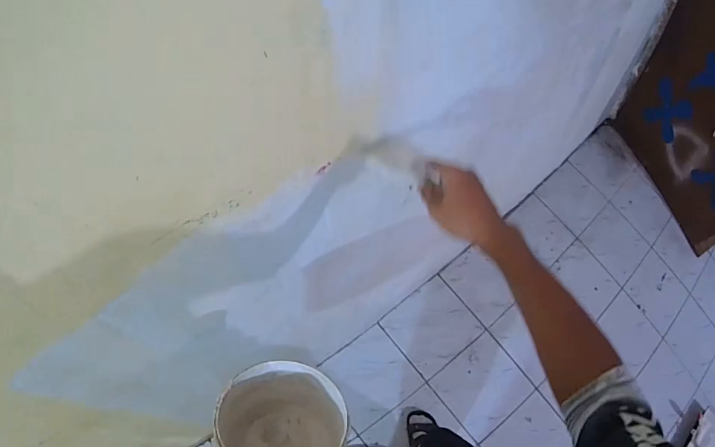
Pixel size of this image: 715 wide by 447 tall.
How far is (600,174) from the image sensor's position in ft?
6.589

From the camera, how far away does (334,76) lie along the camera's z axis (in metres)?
0.505

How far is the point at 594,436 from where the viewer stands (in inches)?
13.05

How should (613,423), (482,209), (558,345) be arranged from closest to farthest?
(613,423) < (558,345) < (482,209)

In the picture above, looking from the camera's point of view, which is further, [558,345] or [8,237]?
[558,345]

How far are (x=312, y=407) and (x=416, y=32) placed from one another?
24.27 inches

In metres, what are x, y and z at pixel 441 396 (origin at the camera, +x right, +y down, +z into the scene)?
(0.309, 0.599, 1.514)

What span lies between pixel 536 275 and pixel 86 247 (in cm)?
48.1

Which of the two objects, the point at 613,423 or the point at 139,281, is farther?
the point at 139,281

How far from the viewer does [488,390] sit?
1.545 m

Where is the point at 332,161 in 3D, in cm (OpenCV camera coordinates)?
(-3.3, -8.6, 63.1)

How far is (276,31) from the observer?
0.396 m

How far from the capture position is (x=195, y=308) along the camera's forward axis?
2.187ft

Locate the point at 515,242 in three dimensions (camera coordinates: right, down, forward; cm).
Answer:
(18.1, 2.1, 49.8)

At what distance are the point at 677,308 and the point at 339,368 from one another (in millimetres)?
1551

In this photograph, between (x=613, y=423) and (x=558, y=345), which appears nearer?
(x=613, y=423)

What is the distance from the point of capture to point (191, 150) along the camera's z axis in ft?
1.414

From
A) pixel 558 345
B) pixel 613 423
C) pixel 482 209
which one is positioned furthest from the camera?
pixel 482 209

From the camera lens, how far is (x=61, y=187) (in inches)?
13.24

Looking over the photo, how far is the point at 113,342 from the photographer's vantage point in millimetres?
581

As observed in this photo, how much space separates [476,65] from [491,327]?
1.149 m

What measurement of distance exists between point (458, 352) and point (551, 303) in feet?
3.937

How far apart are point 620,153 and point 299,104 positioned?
87.81 inches
